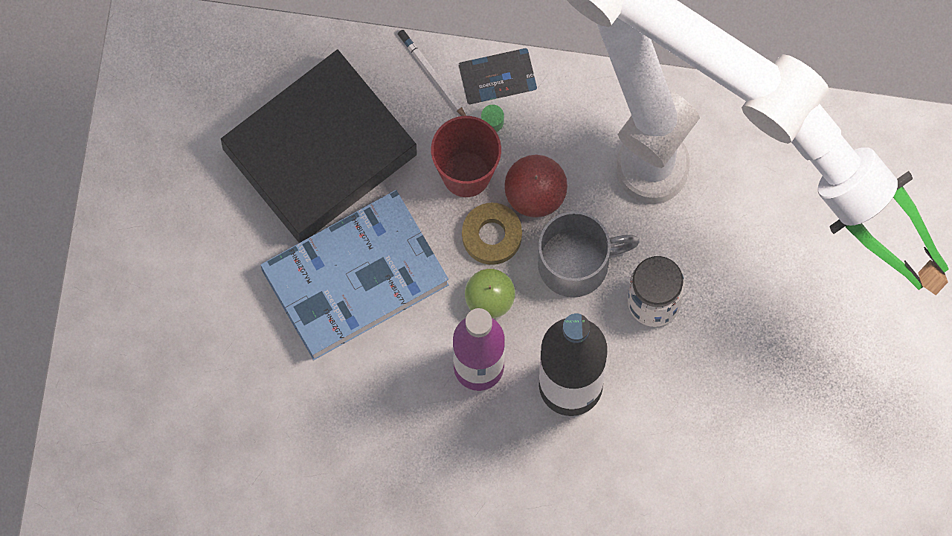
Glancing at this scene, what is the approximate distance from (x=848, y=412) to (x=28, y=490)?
3.185ft

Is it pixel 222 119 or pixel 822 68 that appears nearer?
pixel 222 119

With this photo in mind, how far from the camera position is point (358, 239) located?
522.2 cm

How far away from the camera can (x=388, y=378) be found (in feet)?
17.100

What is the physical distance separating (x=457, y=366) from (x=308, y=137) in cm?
33.6

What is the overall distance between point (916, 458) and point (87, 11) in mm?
1502

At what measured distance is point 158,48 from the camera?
5311mm

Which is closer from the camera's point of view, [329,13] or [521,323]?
[521,323]

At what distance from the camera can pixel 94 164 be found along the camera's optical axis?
5.276m

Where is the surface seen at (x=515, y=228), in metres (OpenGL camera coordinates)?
(0.047, 0.046, -5.236)

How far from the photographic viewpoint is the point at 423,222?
207.01 inches

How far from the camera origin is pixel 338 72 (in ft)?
17.225

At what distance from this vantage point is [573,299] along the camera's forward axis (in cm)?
523.5

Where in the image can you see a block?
(933, 278)

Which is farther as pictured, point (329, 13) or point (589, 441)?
point (329, 13)

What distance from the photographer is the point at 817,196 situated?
526.6 centimetres

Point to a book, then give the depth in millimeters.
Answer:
[355, 275], 5212 millimeters

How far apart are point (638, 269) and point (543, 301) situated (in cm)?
15.4

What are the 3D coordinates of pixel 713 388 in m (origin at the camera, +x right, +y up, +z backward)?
(0.281, -0.142, -5.209)
